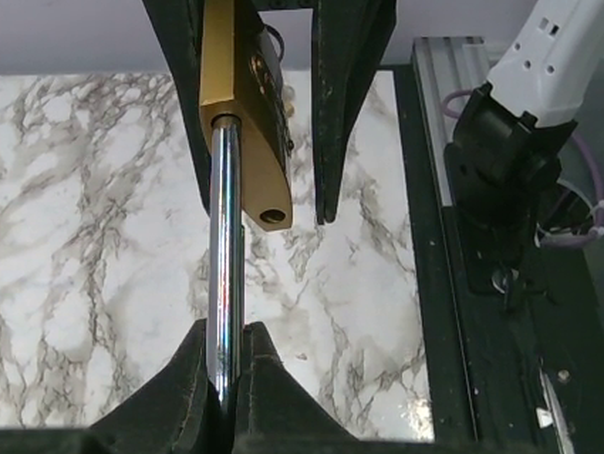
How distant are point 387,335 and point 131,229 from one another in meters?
0.287

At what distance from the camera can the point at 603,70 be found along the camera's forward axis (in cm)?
73.8

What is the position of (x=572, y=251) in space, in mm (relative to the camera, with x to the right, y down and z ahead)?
(264, 25, 566)

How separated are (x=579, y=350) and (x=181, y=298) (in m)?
0.363

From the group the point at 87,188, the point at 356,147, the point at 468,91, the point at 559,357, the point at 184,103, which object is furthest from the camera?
the point at 468,91

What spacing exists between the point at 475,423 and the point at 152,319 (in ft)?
0.984

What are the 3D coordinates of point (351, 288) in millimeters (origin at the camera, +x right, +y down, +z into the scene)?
(47, 60, 541)

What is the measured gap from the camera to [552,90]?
44.2cm

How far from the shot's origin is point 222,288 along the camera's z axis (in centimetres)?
11.0

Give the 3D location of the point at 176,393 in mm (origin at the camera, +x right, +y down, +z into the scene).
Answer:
(-21, 29, 93)

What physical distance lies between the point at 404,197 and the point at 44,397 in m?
0.411

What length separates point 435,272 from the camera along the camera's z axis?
0.560 meters

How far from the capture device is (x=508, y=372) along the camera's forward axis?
1.600 ft

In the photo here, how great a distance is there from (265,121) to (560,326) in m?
0.460

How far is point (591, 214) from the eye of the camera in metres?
0.593

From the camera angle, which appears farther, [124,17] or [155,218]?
[124,17]

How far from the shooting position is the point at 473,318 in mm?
521

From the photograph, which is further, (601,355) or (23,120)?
(23,120)

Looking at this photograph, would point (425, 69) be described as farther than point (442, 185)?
Yes

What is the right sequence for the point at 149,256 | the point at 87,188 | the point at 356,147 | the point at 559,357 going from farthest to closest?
the point at 356,147 → the point at 87,188 → the point at 149,256 → the point at 559,357

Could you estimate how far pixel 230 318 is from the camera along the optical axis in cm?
10.8

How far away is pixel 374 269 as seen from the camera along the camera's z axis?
21.83 inches

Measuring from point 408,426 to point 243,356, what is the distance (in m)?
0.381
